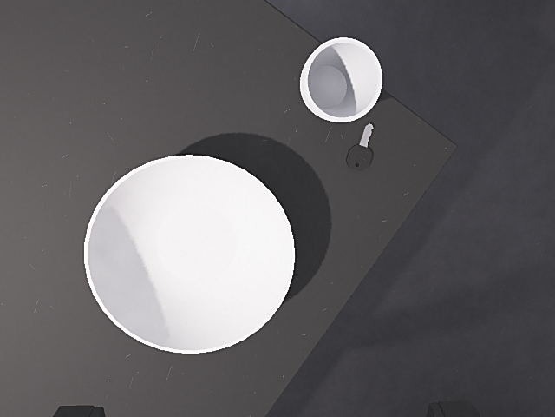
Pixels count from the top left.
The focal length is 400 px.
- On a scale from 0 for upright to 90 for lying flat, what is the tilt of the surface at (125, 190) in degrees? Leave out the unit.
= 30
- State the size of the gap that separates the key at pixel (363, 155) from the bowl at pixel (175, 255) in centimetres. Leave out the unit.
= 9.3
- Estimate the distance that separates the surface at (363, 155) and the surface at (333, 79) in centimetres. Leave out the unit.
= 8.0
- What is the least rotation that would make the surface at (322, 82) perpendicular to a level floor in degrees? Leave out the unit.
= 90
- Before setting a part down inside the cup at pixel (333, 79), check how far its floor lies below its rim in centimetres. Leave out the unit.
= 6.0
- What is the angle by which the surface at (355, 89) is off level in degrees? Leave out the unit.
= 77
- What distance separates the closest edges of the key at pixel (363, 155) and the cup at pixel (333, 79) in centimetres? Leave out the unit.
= 3.2
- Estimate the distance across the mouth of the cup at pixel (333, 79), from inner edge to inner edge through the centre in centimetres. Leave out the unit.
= 5.9
